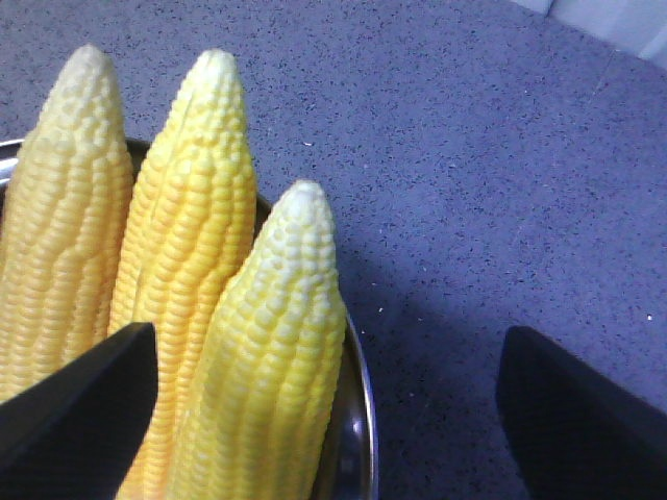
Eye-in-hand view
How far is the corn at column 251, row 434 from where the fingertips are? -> About 53 millimetres.
